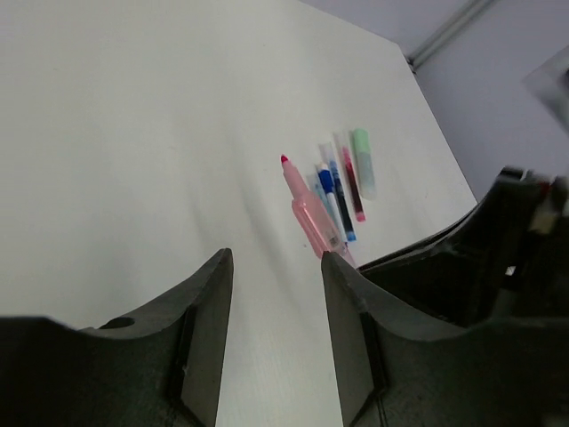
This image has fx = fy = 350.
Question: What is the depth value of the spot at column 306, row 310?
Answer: 35.1 centimetres

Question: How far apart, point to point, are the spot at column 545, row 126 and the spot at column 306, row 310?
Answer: 64.5 centimetres

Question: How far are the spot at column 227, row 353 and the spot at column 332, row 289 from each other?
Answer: 19.1 centimetres

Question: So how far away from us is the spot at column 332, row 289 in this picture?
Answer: 13.2 centimetres

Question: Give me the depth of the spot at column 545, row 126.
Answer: 67.2 centimetres

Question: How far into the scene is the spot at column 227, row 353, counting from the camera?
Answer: 28.8 centimetres

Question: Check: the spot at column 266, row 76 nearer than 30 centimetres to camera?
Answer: no

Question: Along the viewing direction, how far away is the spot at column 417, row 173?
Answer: 59.9 centimetres

